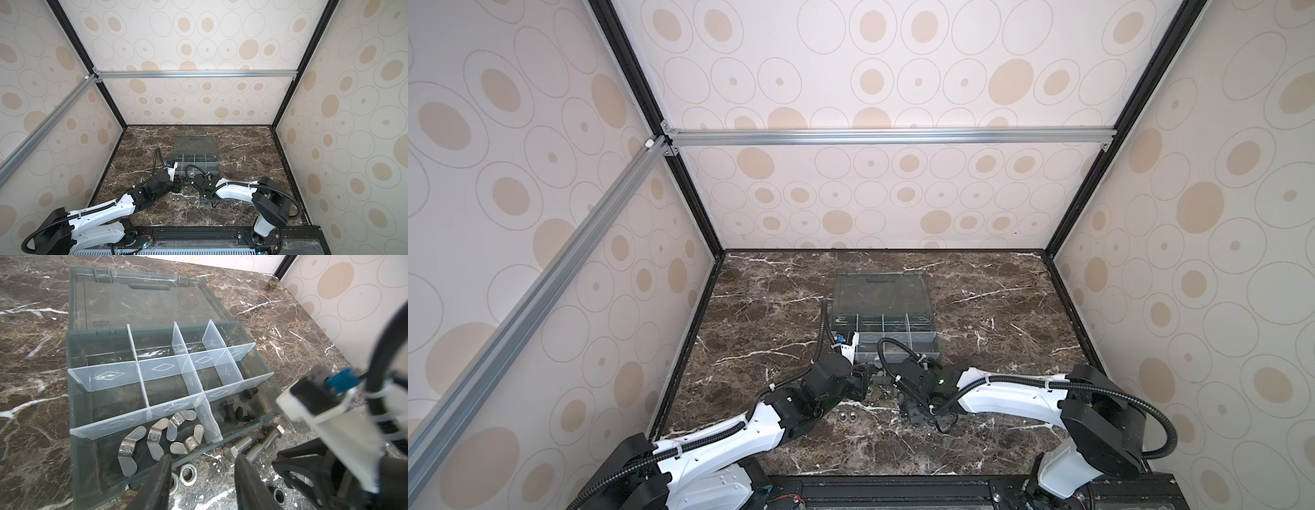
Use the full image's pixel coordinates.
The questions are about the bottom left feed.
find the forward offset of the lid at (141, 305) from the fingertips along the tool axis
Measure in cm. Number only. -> 29.3
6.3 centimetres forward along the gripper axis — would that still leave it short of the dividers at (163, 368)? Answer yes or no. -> yes
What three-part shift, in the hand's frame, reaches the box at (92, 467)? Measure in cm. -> 12.8 left, then 7.1 down, then 4.9 forward
